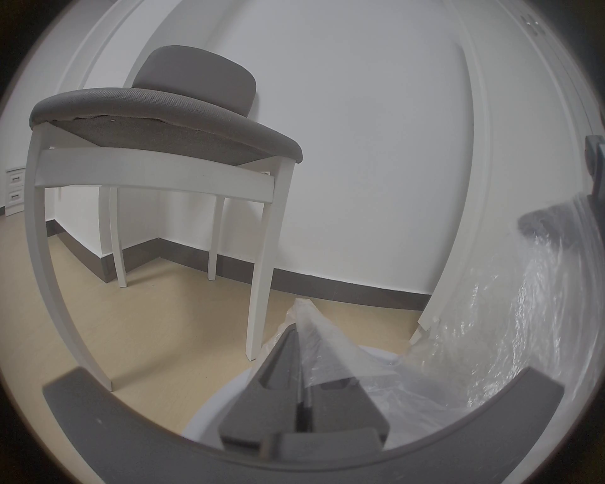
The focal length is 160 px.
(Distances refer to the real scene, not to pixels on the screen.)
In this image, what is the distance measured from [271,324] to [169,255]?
557 millimetres

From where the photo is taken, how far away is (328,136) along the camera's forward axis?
1.631 ft

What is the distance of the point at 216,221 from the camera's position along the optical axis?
52.0 cm

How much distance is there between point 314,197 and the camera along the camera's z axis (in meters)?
0.55

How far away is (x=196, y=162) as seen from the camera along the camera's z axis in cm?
15.0

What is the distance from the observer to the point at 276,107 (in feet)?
1.54

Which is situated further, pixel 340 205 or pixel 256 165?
pixel 340 205

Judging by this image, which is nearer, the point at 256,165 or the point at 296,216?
the point at 256,165

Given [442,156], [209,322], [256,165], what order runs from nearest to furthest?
[256,165]
[209,322]
[442,156]

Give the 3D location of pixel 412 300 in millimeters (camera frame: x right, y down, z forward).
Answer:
(533, 281, 662)

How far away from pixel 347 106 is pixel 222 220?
62.4 cm

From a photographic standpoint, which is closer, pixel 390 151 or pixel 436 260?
pixel 390 151

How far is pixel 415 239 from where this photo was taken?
589 millimetres

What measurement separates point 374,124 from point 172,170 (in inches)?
24.84

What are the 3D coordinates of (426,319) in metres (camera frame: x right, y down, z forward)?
(0.396, 0.244, 0.407)

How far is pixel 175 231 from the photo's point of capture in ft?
1.91

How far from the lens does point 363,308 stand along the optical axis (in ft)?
2.09

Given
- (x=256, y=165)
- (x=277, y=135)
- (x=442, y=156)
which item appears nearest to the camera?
(x=277, y=135)

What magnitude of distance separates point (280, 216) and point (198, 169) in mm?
131

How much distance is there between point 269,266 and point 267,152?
174 millimetres

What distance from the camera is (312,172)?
53.1cm

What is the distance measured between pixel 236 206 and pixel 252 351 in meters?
0.47

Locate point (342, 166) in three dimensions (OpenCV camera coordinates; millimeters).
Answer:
(140, -261, 524)
